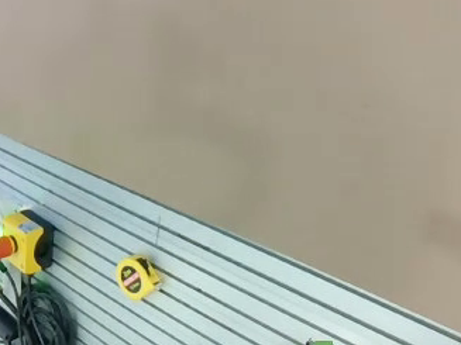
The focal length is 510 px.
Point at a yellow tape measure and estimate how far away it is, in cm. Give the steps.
Pixel: (137, 275)
Opposite edges: (125, 259), (147, 294)
Span in pixels = sqrt((147 - 125)^2 + (294 - 259)^2) = 41 px
Real span: about 5.5 cm
Depth = focal length * real span / span in pixels = 510 * 5.5 / 41 = 68.4 cm
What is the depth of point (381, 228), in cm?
32.9
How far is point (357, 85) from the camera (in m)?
0.317
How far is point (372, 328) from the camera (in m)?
0.491
